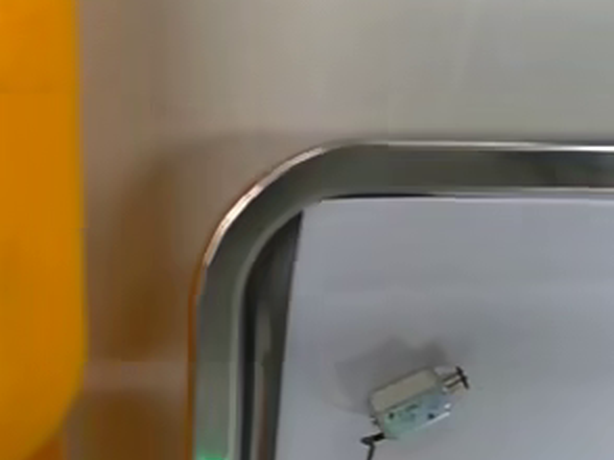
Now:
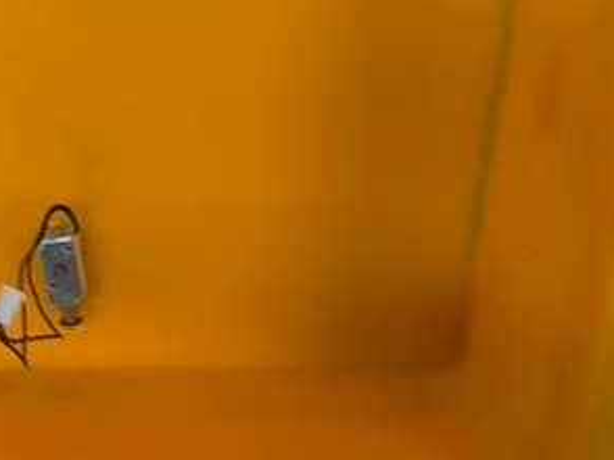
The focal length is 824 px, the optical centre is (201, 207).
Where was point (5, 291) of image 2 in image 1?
out of view
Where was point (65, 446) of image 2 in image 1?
out of view
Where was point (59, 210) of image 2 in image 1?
out of view
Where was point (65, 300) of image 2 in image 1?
out of view
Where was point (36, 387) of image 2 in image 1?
out of view
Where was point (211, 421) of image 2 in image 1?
out of view
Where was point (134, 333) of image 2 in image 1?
out of view
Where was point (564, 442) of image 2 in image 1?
out of view
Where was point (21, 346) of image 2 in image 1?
out of view
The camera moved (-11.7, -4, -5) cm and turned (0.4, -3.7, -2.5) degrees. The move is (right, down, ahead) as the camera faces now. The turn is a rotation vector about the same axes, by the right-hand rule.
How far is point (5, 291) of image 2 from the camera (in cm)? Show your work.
In image 1: out of view, so can't triangulate
Depth by eye ≈ 24.2 cm
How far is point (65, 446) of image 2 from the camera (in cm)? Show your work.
In image 1: out of view, so can't triangulate
Depth by eye ≈ 22.2 cm
